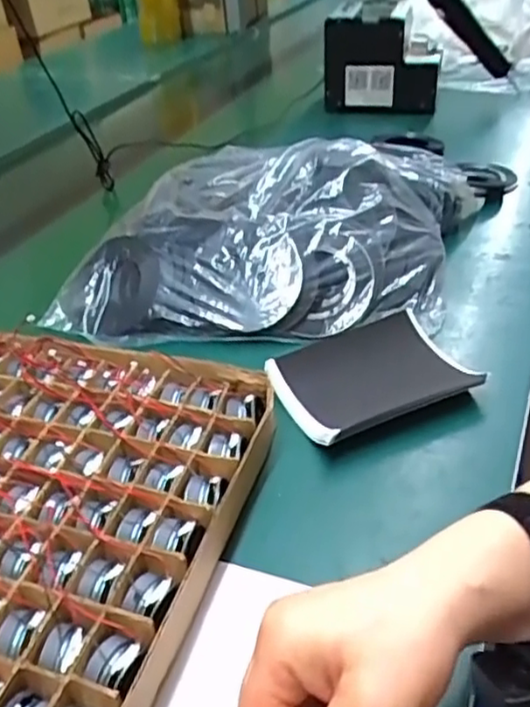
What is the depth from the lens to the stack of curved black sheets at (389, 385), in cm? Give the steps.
Opposite edges: (314, 443), (487, 374)
True span across the line of sight ≈ 15.0 cm
Apparent span = √((487 - 314)² + (443 - 374)²) = 186 px
Focal length ≈ 680 px
Distance = focal length · true span / apparent span = 680 · 15.0 / 186 = 54.8 cm
